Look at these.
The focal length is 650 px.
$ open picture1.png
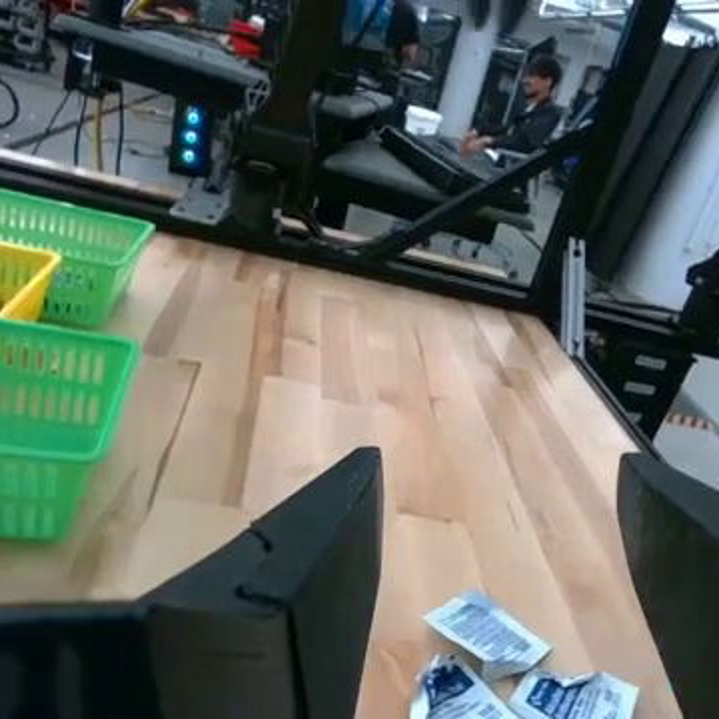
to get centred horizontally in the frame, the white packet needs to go left.
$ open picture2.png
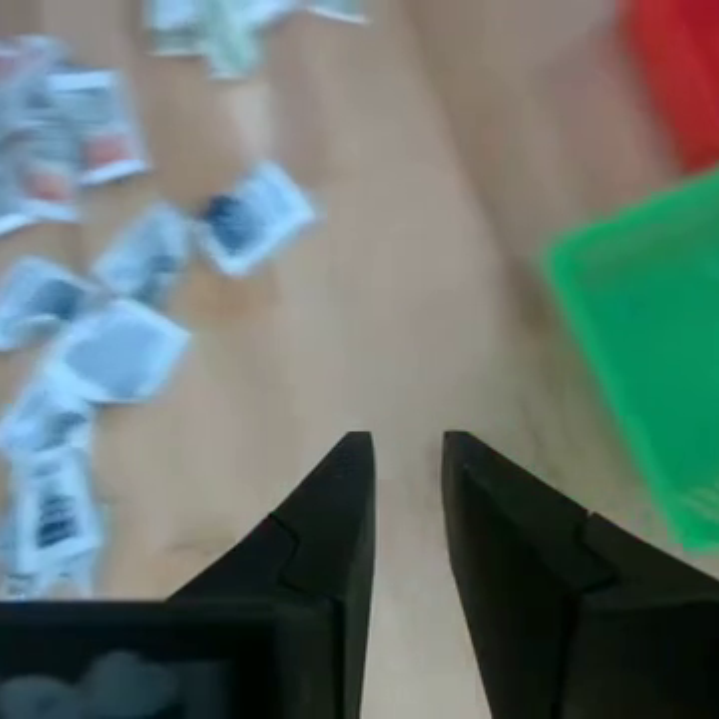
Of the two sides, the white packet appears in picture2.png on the left.
